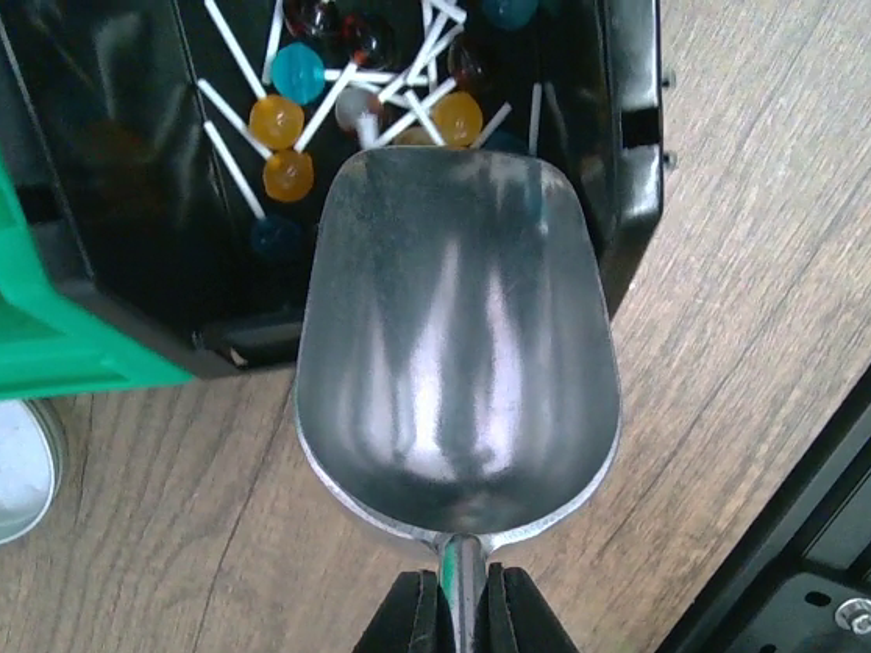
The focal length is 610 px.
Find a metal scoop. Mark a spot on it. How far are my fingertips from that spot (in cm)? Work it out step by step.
Where the fingertips would meet: at (464, 603), depth ≈ 9.5 cm
Metal scoop: at (459, 394), depth ≈ 10.4 cm
Forward = object depth − fingertip depth = 10.4 − 9.5 = 0.9 cm
Right of the fingertips ≈ -0.1 cm
Down from the fingertips ≈ -3.2 cm
Straight-line distance = √(forward² + right² + down²) = √(0.9² + (-0.1)² + (-3.2)²) = 3.3 cm
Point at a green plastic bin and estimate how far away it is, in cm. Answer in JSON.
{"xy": [25, 342], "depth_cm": 15.9}
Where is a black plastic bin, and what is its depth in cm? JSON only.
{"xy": [136, 211], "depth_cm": 13.8}
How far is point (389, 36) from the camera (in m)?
0.161
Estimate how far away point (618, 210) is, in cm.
11.6
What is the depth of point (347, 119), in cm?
16.8
